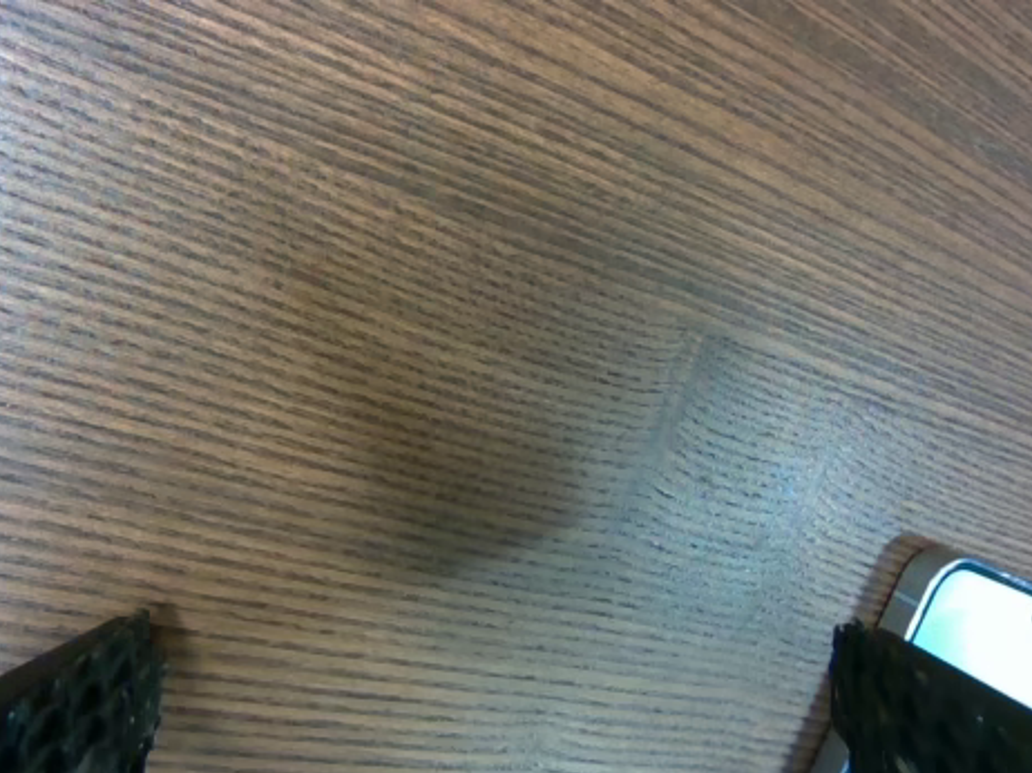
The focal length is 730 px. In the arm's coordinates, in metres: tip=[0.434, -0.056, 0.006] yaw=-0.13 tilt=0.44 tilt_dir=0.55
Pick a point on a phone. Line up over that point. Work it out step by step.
Phone: pixel (1021, 637)
Spot straight below the gripper: (457, 594)
Offset right in the picture ≈ 0.126 m
Offset up in the picture ≈ -0.028 m
Picture right, in the arm's axes = (cos(yaw), sin(yaw)) = (cos(-0.13), sin(-0.13)) = (0.992, -0.130)
Picture up, in the arm's axes = (-sin(yaw), cos(yaw)) = (0.130, 0.992)
Move = offset right × picture right + offset up × picture up = 0.126 × (0.992, -0.130) + (-0.028) × (0.130, 0.992) = (0.121, -0.044) m
New position = tip + move = (0.434, -0.056) + (0.121, -0.044) = (0.555, -0.100) m
Length of the move = √(0.121² + (-0.044)²) = 0.129 m
Lined up to begin with (within 0.02 m)? 0.129 ≥ 0.02, so no
